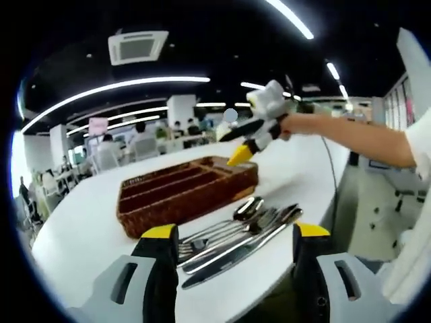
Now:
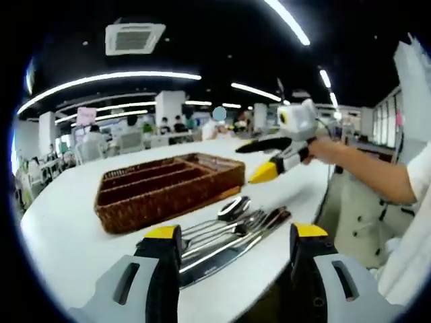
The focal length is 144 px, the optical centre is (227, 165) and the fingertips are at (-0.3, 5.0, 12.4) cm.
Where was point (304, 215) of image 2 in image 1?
[316, 212]
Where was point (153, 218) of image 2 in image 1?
[172, 221]
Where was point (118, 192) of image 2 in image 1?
[138, 199]
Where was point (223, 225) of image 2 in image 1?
[237, 224]
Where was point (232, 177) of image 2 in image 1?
[246, 178]
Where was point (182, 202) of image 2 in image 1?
[200, 205]
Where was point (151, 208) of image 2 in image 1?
[171, 213]
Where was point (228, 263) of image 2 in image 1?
[242, 259]
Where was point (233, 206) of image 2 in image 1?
[246, 206]
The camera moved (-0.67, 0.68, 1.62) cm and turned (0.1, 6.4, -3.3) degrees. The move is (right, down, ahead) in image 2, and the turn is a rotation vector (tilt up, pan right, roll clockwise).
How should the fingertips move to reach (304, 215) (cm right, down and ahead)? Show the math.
Same point in image 1: (316, 212)
Lens distortion: too large to triangulate
Depth by eye ≈ 22.1 cm
Right of the camera ≈ 13.8 cm
Down from the camera ≈ 9.0 cm
From the fingertips = (right, down, depth) - fingertips = (13.8, 9.0, 22.1) - (-0.3, 5.0, 12.4) = (14.1, 4.0, 9.7) cm
Would the fingertips close on that exact spot? no
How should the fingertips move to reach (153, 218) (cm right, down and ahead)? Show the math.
Same point in image 1: (172, 221)
Lens distortion: too large to triangulate
Depth by eye ≈ 20.6 cm
Right of the camera ≈ -12.6 cm
Down from the camera ≈ 8.8 cm
From the fingertips = (right, down, depth) - fingertips = (-12.6, 8.8, 20.6) - (-0.3, 5.0, 12.4) = (-12.3, 3.8, 8.2) cm
Would the fingertips close on that exact spot? no
